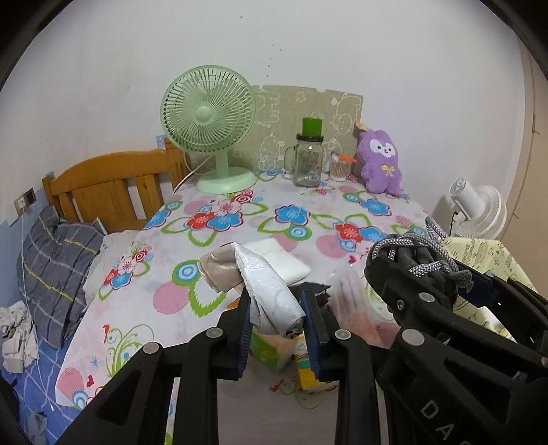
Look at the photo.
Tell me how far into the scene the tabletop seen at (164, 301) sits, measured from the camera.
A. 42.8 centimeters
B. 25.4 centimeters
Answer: B
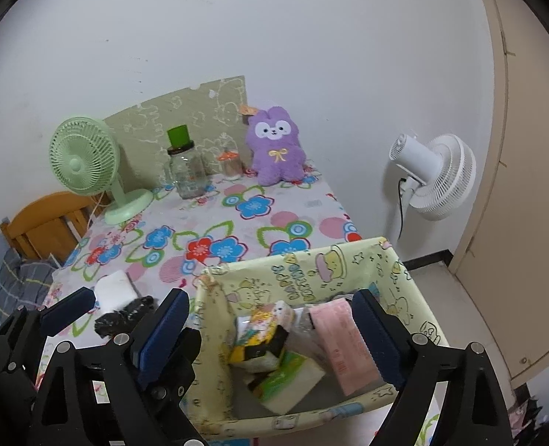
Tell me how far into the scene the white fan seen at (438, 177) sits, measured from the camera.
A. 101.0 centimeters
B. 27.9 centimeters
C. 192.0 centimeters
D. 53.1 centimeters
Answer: D
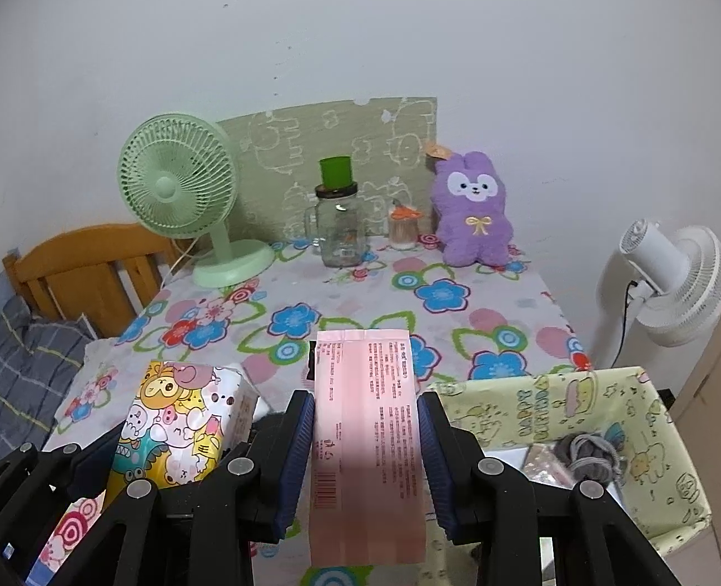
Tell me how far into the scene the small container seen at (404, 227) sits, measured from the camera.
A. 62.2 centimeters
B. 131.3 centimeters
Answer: A
